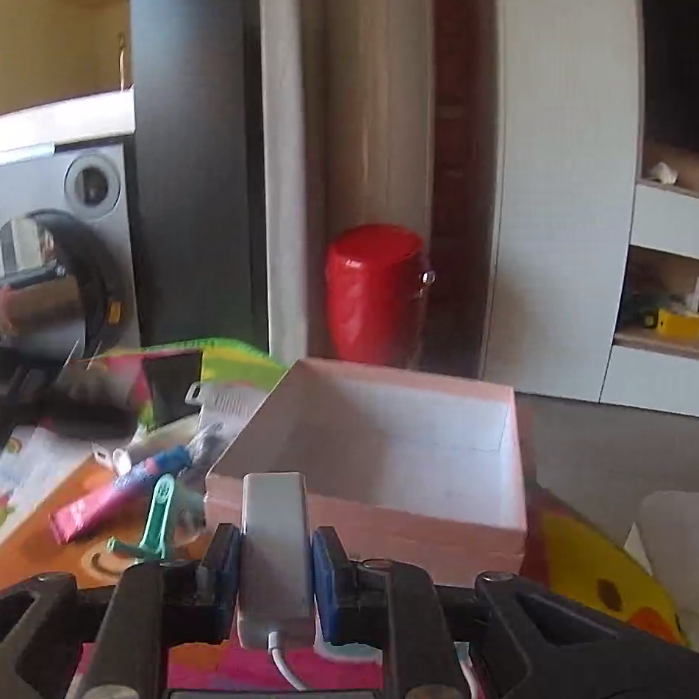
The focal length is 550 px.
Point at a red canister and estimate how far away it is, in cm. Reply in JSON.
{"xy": [378, 271], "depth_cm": 122.1}
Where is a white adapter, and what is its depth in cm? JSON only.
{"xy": [275, 606], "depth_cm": 11.0}
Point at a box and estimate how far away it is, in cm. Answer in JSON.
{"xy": [406, 461], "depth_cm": 46.5}
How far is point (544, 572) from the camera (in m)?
0.338
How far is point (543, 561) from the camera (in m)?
0.348
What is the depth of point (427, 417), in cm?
48.0
